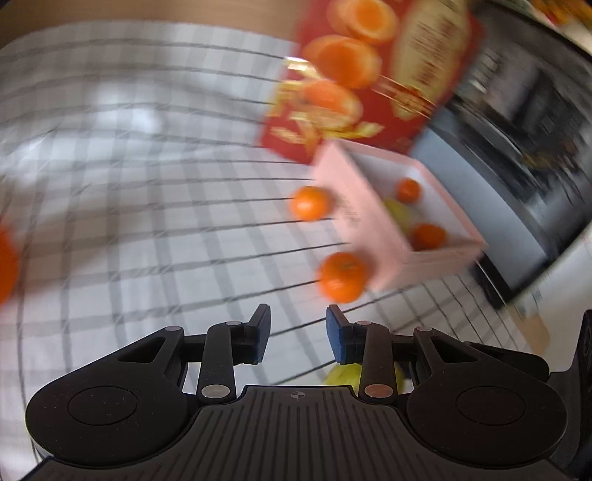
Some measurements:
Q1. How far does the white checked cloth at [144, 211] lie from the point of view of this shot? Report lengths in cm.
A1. 24.5 centimetres

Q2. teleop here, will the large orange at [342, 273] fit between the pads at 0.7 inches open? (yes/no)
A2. No

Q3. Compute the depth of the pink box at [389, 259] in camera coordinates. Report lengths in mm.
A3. 263 millimetres

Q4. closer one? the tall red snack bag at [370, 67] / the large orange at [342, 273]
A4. The large orange

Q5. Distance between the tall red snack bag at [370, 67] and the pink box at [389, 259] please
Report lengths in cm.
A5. 24.6 centimetres

